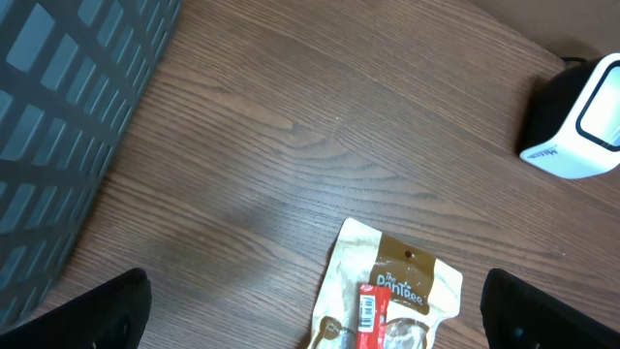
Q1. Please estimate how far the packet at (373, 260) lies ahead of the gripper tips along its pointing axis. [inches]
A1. 7.2

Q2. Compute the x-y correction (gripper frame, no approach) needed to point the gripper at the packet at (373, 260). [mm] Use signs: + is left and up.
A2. (-64, -149)

